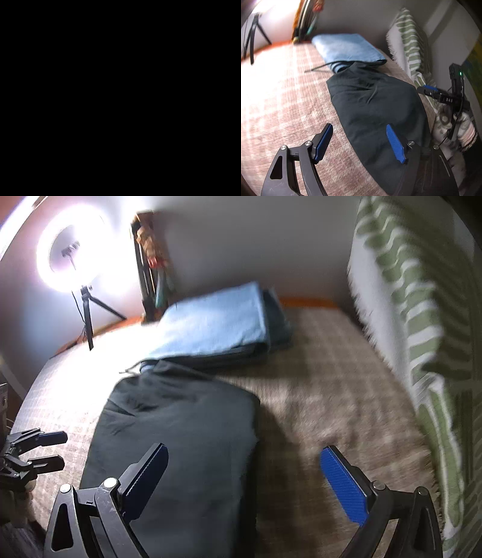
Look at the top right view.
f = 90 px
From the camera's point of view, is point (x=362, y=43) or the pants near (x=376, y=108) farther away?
point (x=362, y=43)

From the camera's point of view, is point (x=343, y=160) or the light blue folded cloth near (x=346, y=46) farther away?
light blue folded cloth near (x=346, y=46)

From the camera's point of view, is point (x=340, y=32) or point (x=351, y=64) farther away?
point (x=340, y=32)

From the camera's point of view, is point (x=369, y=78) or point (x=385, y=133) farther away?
point (x=369, y=78)

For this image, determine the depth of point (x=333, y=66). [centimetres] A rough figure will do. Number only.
23

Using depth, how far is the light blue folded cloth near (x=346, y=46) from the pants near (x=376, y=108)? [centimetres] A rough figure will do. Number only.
27

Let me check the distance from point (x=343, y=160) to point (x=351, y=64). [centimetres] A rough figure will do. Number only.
23

